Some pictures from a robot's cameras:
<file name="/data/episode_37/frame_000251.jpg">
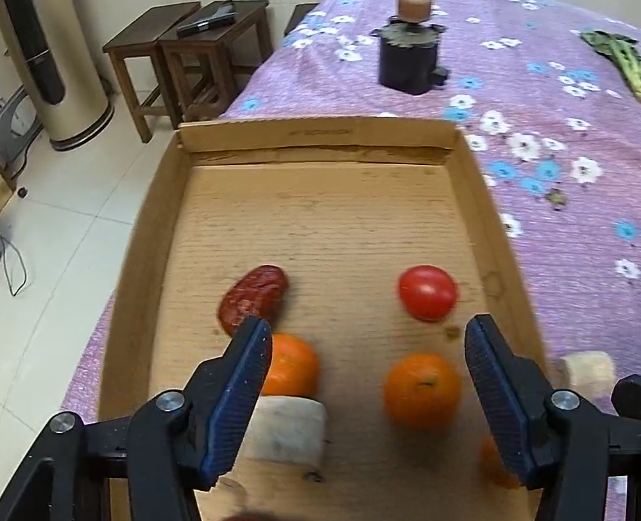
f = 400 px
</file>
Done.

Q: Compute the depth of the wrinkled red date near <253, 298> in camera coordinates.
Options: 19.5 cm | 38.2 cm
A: 19.5 cm
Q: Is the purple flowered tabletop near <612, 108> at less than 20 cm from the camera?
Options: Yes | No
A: No
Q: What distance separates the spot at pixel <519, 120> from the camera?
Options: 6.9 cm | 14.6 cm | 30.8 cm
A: 30.8 cm
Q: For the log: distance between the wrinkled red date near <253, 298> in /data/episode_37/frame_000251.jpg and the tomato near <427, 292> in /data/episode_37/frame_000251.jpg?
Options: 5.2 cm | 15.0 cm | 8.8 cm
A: 8.8 cm
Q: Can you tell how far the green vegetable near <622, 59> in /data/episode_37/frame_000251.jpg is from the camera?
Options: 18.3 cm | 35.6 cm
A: 35.6 cm
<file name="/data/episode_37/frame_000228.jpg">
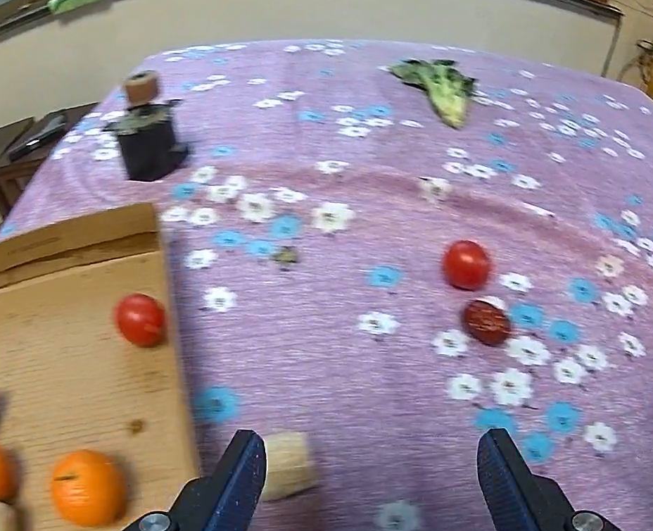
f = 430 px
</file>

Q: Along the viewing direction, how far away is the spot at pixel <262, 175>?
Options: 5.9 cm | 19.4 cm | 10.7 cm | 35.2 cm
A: 35.2 cm
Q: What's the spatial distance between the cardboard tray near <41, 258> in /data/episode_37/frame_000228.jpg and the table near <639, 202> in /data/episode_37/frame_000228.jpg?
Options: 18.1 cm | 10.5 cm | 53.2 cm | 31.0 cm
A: 53.2 cm
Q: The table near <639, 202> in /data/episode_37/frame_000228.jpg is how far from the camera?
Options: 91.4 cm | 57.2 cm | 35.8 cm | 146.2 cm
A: 35.8 cm
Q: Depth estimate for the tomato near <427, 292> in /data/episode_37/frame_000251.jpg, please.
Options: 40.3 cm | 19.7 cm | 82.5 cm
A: 19.7 cm
